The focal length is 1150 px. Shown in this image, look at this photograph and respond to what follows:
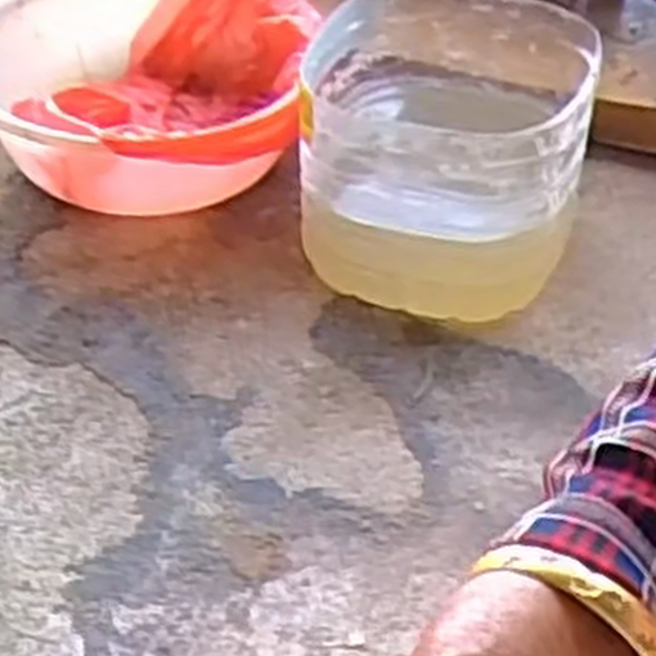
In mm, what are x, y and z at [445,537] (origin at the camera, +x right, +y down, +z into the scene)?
(89, 159, 864)

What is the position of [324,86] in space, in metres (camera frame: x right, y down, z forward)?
(-0.003, -0.215, 1.044)

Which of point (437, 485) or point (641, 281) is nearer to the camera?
point (437, 485)

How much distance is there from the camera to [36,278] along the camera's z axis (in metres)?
1.07

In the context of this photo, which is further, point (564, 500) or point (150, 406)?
point (150, 406)

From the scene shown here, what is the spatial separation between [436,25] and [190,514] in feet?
1.66

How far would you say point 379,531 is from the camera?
0.87 m

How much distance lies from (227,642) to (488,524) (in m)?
0.22

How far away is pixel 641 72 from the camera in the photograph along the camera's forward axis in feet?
4.04

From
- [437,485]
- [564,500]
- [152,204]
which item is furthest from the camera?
[152,204]

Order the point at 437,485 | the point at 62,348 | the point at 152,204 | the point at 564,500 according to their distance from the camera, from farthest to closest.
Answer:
the point at 152,204, the point at 62,348, the point at 437,485, the point at 564,500

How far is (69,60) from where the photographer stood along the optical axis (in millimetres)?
1293

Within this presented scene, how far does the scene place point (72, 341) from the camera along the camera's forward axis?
1.01 m

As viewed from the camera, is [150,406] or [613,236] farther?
[613,236]

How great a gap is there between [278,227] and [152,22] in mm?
320

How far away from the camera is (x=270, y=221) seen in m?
1.12

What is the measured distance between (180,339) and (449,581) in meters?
0.33

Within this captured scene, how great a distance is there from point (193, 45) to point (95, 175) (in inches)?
11.19

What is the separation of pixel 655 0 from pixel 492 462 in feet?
2.31

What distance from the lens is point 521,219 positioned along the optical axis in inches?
38.02

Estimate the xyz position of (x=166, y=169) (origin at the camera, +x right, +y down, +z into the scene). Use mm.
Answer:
(-145, -142, 1044)

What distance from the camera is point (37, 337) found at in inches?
39.81

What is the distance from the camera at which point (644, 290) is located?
107.5 cm
